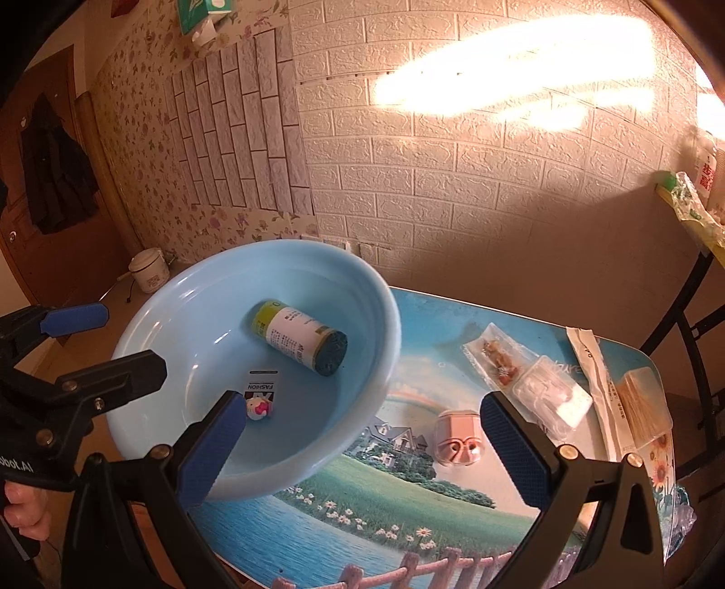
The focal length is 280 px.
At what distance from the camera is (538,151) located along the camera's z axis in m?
0.424

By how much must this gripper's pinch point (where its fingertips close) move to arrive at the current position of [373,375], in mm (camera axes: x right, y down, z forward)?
(5, 1, 28)

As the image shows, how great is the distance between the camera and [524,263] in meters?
0.616

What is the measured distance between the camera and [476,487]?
17.9 centimetres

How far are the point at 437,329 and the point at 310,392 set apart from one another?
6.12 inches

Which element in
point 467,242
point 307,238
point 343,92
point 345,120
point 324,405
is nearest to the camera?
point 324,405

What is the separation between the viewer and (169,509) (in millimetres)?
39

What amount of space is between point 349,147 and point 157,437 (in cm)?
68.7

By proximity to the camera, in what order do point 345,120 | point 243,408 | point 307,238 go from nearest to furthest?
point 243,408 → point 345,120 → point 307,238

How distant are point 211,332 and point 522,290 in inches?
28.45

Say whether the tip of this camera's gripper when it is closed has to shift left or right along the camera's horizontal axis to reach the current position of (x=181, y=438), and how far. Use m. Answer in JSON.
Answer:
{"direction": "left", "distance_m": 0.059}

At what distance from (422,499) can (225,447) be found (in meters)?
0.166

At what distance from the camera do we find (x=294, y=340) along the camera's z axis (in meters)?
0.247

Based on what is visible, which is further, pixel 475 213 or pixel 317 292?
pixel 475 213

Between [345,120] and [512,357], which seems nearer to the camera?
[512,357]

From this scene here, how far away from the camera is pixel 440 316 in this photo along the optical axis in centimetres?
32.0

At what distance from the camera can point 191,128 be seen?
70.5 centimetres

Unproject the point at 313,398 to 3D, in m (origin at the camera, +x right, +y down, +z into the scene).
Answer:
(-0.047, 0.083, 0.249)

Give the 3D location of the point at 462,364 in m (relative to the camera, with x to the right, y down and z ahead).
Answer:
(0.102, 0.055, 0.270)

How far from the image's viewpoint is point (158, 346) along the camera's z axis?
22.4cm

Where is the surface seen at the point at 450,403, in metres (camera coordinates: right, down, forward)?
(0.081, 0.087, 0.239)

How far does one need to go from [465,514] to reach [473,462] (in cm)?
4.5

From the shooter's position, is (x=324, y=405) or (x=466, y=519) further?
(x=324, y=405)

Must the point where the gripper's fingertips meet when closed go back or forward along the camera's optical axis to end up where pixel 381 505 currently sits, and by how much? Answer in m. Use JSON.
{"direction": "forward", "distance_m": 0.047}

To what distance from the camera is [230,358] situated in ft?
0.943

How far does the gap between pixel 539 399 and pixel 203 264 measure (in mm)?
372

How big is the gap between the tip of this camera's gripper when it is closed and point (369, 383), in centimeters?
2.5
